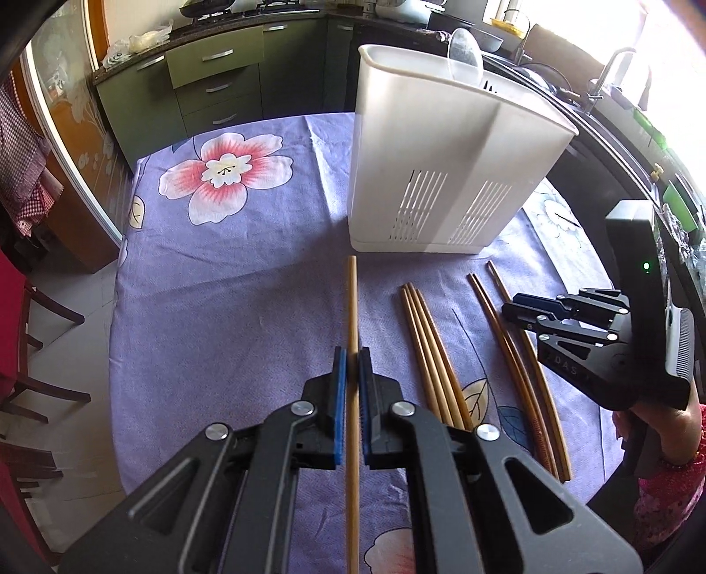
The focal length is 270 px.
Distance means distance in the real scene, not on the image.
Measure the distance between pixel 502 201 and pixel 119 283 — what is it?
1.127ft

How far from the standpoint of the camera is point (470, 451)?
0.199ft

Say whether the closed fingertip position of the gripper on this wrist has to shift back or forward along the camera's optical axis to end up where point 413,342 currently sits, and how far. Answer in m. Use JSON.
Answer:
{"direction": "forward", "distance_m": 0.069}

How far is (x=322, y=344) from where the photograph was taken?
0.629 ft

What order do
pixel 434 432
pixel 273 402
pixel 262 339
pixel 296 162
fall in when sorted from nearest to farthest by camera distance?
1. pixel 434 432
2. pixel 273 402
3. pixel 262 339
4. pixel 296 162

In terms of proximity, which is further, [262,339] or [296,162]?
[296,162]

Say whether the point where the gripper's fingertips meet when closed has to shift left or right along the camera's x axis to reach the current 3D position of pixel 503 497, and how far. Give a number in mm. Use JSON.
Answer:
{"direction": "right", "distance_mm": 34}

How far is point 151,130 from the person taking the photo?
984 mm

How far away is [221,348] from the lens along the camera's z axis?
182mm

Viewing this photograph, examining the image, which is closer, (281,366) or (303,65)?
(281,366)

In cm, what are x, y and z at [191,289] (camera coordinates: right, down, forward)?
(-13.3, 0.0, 20.0)

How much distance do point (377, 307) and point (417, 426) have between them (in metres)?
0.14

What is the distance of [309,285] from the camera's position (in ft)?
0.70

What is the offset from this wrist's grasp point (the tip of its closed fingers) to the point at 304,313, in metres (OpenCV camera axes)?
(-0.034, -0.017, 0.071)

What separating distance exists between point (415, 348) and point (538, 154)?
0.16m

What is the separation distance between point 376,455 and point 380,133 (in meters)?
0.14

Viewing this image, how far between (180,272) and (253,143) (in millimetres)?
196

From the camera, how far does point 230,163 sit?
27.6 centimetres

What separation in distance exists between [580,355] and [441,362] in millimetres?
104

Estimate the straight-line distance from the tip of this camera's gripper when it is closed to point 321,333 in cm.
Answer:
6.8

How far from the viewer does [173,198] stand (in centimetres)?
24.6

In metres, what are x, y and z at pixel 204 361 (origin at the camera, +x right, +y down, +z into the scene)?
(-0.109, 0.054, 0.176)

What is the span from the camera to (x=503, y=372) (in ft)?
0.63

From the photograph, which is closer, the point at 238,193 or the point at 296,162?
the point at 238,193

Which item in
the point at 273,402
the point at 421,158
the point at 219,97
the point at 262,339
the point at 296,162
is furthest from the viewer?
the point at 219,97

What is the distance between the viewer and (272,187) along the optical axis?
0.26 m

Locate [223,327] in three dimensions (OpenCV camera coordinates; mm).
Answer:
(-96, 29, 189)
